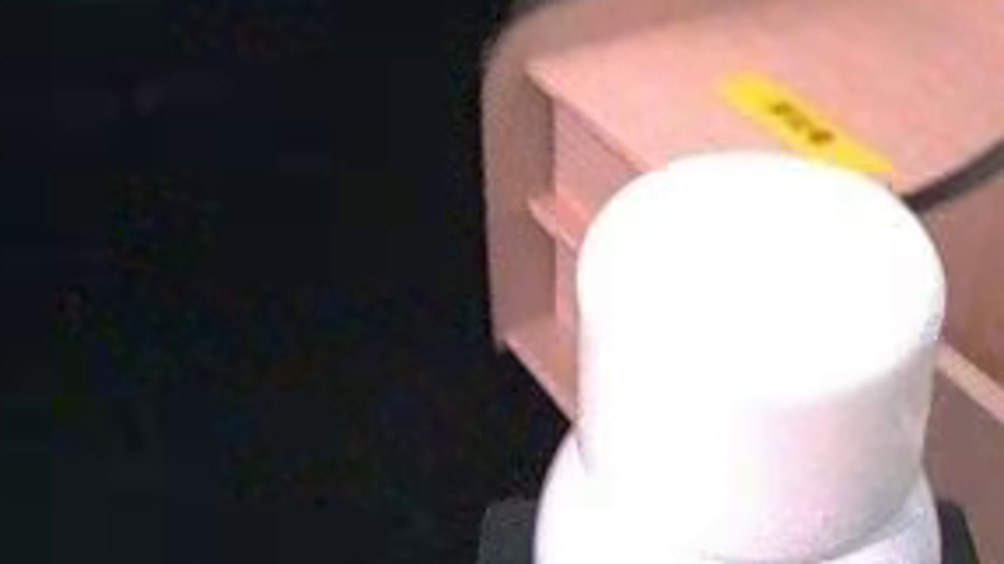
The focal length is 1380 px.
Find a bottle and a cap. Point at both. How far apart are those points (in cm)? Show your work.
Bottle: pixel (732, 520), depth ≈ 11.9 cm
Cap: pixel (757, 289), depth ≈ 11.7 cm
Difference in the image plane ≈ 2.0 cm
Depth difference = 11.9 - 11.7 = 0.2 cm
Straight-line distance = √(difference in the image plane² + depth difference²) = √(2.0² + 0.2²) = 2.0 cm
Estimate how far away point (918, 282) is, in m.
0.12
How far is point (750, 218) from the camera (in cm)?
12.4
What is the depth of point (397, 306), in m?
0.38
